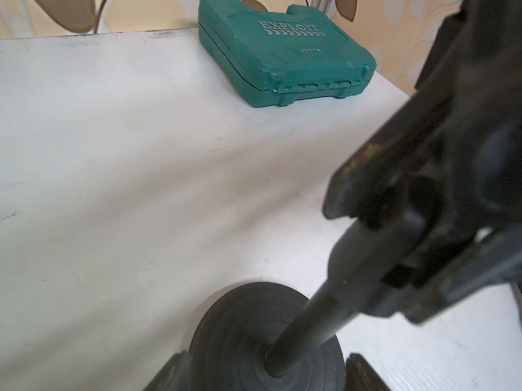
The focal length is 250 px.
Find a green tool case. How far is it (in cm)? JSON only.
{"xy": [288, 57], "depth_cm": 33.2}
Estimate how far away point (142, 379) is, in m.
0.157
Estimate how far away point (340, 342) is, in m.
0.204
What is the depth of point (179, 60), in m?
0.360
